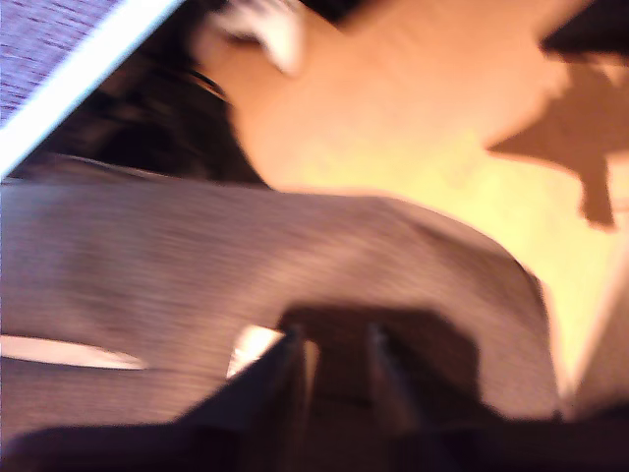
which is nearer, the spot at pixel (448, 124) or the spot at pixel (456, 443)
the spot at pixel (456, 443)

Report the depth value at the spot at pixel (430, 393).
roughly 88 millimetres

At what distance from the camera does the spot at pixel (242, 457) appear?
roughly 74 millimetres

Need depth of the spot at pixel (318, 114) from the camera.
roughly 562 millimetres

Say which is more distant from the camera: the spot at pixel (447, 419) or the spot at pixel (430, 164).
the spot at pixel (430, 164)

